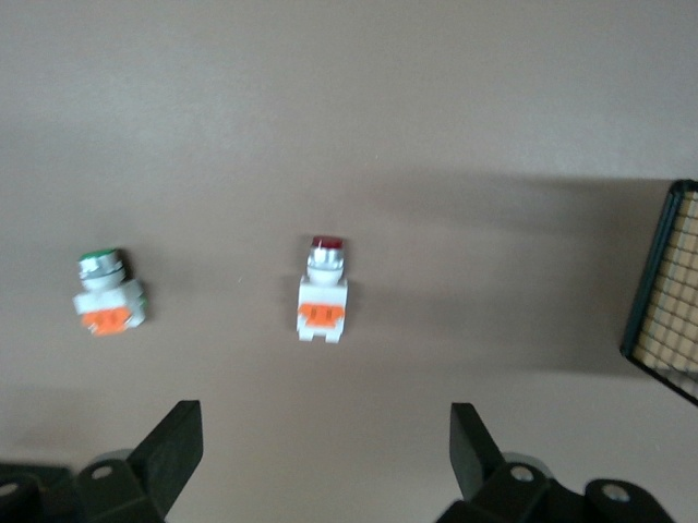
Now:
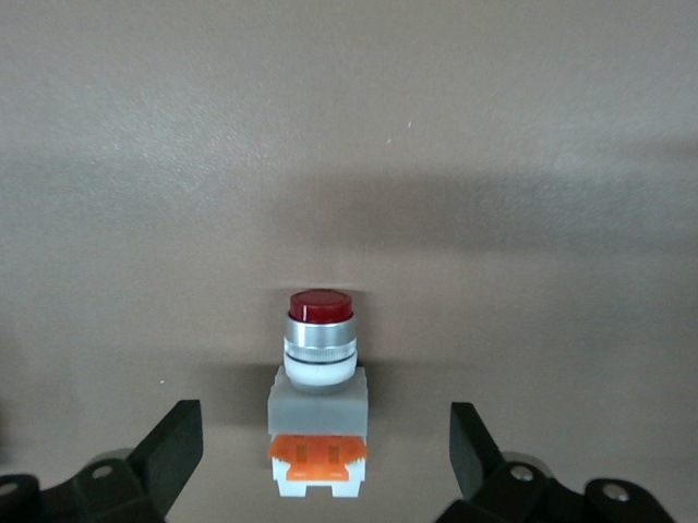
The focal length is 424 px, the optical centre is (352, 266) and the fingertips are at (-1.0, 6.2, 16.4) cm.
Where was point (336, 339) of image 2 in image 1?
[334, 259]
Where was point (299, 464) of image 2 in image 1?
[311, 319]
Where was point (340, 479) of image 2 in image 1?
[331, 329]
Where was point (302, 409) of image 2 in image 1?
[315, 291]
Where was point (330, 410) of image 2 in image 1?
[328, 293]
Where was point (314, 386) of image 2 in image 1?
[321, 280]
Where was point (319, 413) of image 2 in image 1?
[323, 294]
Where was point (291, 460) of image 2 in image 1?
[308, 316]
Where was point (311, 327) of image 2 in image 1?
[322, 252]
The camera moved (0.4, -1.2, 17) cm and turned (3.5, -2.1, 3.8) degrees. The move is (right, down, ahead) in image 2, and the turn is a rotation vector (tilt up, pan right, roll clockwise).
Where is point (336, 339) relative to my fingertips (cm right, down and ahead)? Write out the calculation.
Match in image 1: (334, 259)
Lens distortion: small
Without the rotation = (334, 259) rotated by (-3.5, 2.1, -3.8) degrees = (350, 286)
Parallax in y = 286 − 339 = -53 px
Pixels from centre = 286 − 266 = 20 px
Depth = (focal length × move down − pixels from centre × move ahead) ÷ parallax = (424 × (-1.2) − 20 × 17) ÷ (-53) = (-508.8 − 340) ÷ (-53) = -848.8 ÷ (-53) = 16.0 cm
Right of the camera = (x − centre x) × depth ÷ focal length = (336 − 352) × 16.0 ÷ 424 = -0.6 cm
Down from the camera = (y − centre y) × depth ÷ focal length = (339 − 266) × 16.0 ÷ 424 = 2.8 cm
Offset = (right, down, depth) − fingertips = (-0.6, 2.8, 16.0) − (-1.0, 6.2, 16.4) = (0.4, -3.4, -0.4) cm
Would closing now pinch that exact spot? no
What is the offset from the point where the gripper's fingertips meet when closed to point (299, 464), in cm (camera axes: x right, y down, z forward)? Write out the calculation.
Match in image 1: (311, 319)
Lens distortion: small
Without the rotation = (311, 319) rotated by (-3.5, 2.1, -3.8) degrees = (331, 347)
Parallax in y = 347 − 464 = -117 px
Pixels from centre = 347 − 266 = 81 px
Depth = (focal length × move down − pixels from centre × move ahead) ÷ parallax = (424 × (-1.2) − 81 × 17) ÷ (-117) = (-508.8 − 1377) ÷ (-117) = -1885.8 ÷ (-117) = 16.1 cm
Right of the camera = (x − centre x) × depth ÷ focal length = (299 − 352) × 16.1 ÷ 424 = -2.0 cm
Down from the camera = (y − centre y) × depth ÷ focal length = (464 − 266) × 16.1 ÷ 424 = 7.5 cm
Offset = (right, down, depth) − fingertips = (-2.0, 7.5, 16.1) − (-1.0, 6.2, 16.4) = (-1.0, 1.3, -0.3) cm
Would closing now pinch that exact spot? maybe
